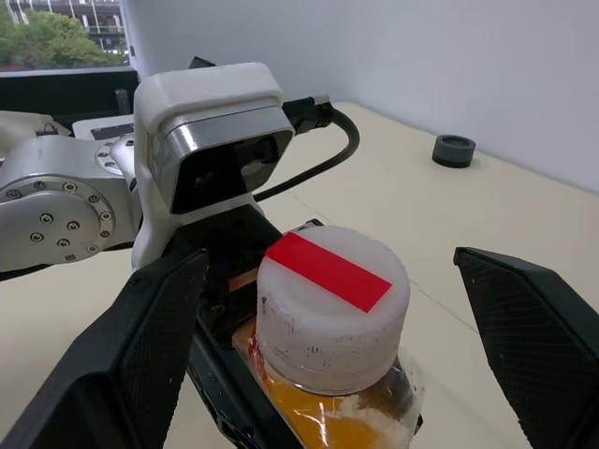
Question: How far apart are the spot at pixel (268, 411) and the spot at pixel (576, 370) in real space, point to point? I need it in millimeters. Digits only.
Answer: 73

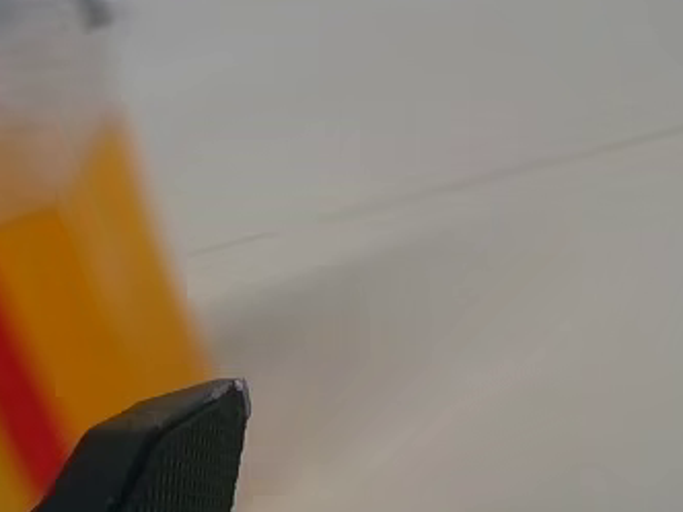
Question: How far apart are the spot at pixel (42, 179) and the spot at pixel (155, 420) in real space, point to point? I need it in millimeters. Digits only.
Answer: 76

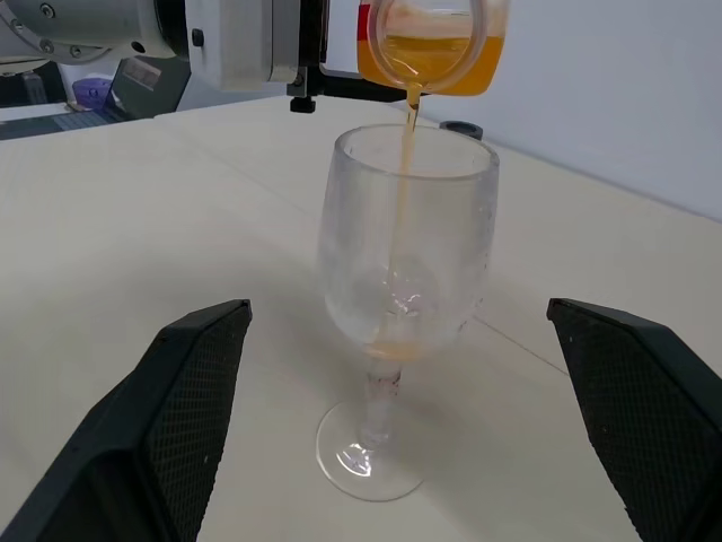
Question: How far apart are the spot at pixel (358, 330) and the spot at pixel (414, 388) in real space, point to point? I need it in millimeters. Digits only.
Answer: 143

